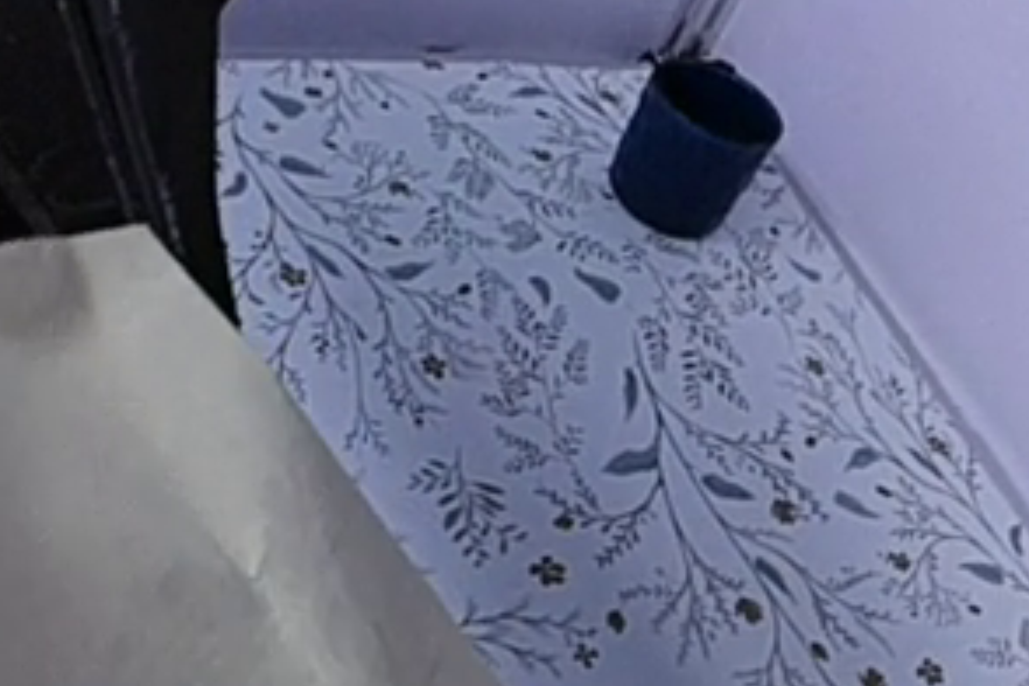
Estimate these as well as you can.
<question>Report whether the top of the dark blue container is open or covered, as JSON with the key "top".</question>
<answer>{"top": "open"}</answer>
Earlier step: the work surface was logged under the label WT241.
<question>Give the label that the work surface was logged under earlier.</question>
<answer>WT241</answer>
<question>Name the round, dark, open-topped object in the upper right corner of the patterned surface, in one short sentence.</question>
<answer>It looks like a dark blue cup or small bin.</answer>
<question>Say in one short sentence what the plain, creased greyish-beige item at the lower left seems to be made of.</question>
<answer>It seems to be made of paper or a similar thin sheet material.</answer>
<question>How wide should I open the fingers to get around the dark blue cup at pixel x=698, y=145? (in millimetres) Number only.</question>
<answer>84</answer>
